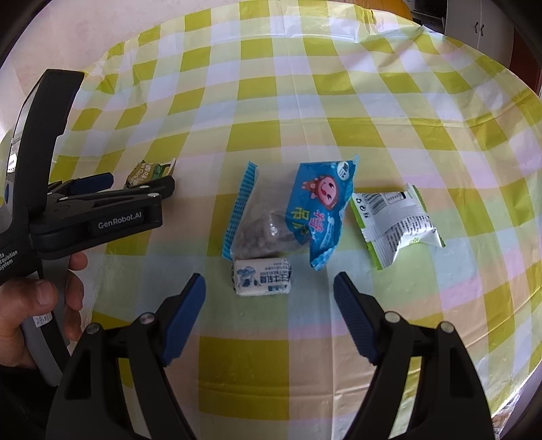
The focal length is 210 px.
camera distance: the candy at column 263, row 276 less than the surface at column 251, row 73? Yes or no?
Yes.
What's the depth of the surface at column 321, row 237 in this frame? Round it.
About 0.10 m.
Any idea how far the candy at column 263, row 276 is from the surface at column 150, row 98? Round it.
About 0.37 m.
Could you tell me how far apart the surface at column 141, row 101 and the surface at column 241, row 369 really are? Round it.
About 0.42 m.
